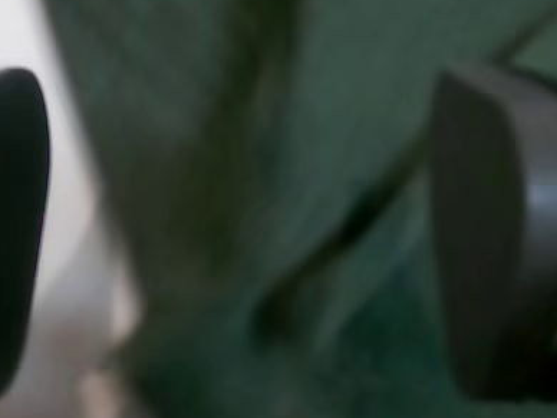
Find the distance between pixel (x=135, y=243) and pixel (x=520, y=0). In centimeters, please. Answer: Around 11.6 centimeters.
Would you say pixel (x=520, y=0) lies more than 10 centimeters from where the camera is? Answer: Yep.
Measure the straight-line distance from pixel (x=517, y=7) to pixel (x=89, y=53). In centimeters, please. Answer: Around 10.8 centimeters.
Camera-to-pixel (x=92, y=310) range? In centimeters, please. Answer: Around 21.5 centimeters.
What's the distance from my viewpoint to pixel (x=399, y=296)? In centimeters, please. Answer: Around 20.5 centimeters.
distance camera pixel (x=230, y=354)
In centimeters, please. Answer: Around 21.3 centimeters.
